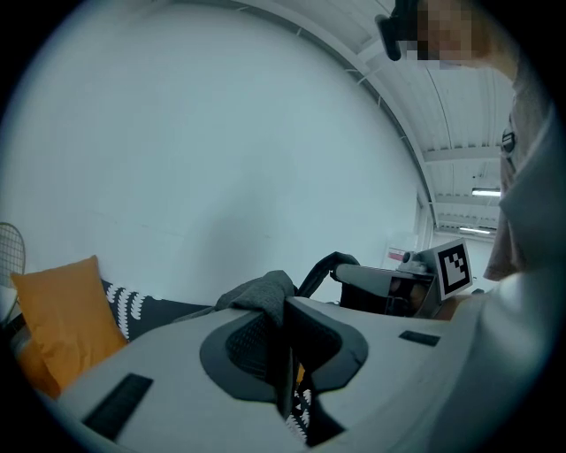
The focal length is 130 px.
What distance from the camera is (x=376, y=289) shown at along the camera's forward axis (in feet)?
0.451

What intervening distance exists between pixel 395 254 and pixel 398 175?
101.2cm

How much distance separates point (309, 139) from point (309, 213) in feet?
1.447

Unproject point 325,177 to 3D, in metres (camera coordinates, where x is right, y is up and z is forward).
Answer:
(0.256, 0.303, 0.766)

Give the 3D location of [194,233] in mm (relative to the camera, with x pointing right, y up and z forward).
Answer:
(-366, -25, 486)

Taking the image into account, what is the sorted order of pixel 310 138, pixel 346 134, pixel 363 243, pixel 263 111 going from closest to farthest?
pixel 263 111 < pixel 310 138 < pixel 346 134 < pixel 363 243

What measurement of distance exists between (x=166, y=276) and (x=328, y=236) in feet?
2.865

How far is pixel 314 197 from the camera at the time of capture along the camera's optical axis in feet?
2.422

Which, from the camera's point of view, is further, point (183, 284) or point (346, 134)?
point (346, 134)

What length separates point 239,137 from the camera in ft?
1.722

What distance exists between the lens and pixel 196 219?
19.16 inches

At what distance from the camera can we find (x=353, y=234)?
92.8 centimetres

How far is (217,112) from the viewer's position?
1.516 feet

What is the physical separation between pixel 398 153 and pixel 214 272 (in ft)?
7.676

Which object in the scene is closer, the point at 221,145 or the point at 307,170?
the point at 221,145

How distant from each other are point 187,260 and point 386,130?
2234 millimetres

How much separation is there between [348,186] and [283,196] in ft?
1.696

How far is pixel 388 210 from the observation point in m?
1.199

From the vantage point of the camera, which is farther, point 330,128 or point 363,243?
point 363,243

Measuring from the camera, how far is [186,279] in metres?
0.477

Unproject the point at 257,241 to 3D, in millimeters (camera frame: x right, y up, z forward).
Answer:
(-121, -70, 613)

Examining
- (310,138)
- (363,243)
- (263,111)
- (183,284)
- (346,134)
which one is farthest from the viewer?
(363,243)

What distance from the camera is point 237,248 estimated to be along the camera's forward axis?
1.880ft
